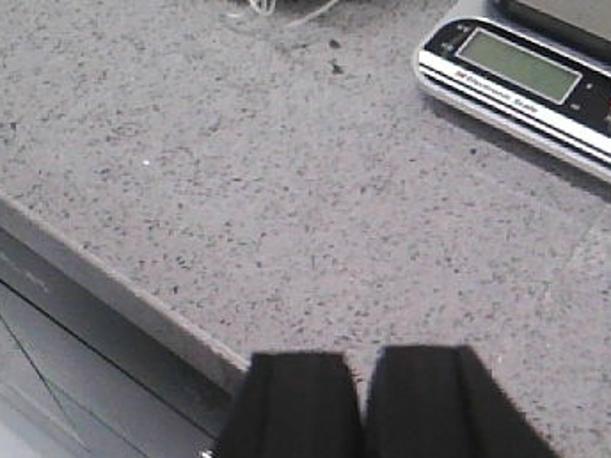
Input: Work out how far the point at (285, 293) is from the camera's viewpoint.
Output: 35 cm
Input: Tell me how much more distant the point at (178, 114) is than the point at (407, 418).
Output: 31 cm
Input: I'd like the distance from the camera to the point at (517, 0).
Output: 40 cm
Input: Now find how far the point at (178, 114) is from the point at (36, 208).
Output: 8 cm
